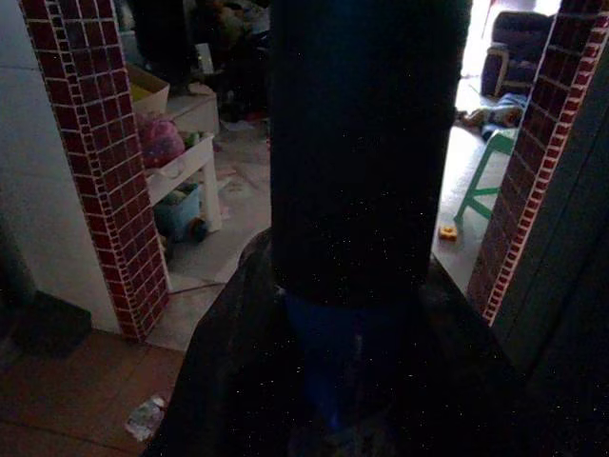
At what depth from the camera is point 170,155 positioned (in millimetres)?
1155

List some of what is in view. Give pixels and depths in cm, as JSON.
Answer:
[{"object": "blue handle", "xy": [328, 366], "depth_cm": 6.5}]

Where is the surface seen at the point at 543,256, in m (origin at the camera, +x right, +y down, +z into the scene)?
(0.432, 0.057, 0.698)

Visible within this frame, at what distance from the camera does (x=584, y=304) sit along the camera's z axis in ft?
2.282

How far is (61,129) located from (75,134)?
0.102ft

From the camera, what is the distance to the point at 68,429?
87.2cm

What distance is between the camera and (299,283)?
0.202 ft

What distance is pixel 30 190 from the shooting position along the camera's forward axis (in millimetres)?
886

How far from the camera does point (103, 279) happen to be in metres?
0.974

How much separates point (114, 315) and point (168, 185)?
39.6 centimetres

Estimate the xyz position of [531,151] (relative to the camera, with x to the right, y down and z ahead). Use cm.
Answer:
(40.4, -12.9, 68.8)

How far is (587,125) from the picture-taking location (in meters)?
0.577

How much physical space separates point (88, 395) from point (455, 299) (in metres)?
1.100

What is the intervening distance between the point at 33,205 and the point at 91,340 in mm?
400

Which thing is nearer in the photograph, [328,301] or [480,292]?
[328,301]

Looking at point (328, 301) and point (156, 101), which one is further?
point (156, 101)

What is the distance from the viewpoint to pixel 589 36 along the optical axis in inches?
21.47

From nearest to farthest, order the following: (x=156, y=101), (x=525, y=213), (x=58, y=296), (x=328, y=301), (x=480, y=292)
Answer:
(x=328, y=301) < (x=525, y=213) < (x=480, y=292) < (x=58, y=296) < (x=156, y=101)
